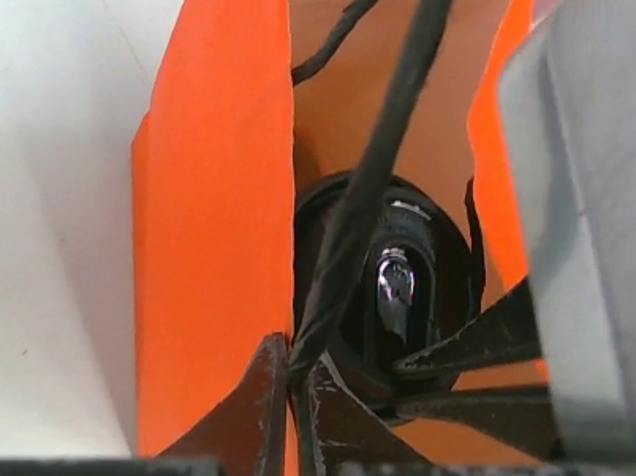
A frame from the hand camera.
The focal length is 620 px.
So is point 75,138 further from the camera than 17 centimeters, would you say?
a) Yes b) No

a

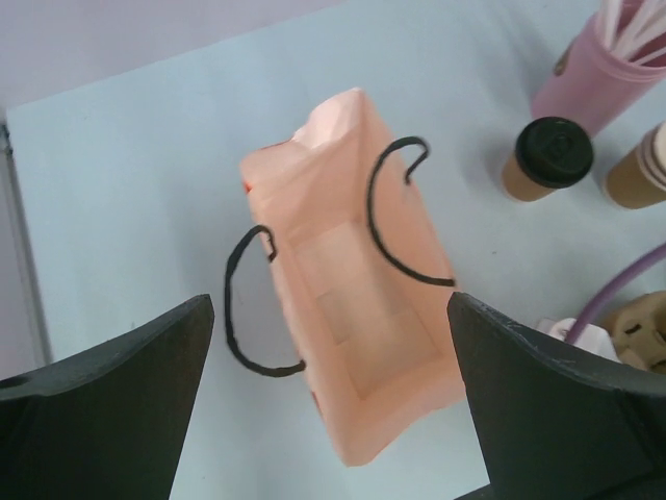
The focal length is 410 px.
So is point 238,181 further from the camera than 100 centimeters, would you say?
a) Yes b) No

b

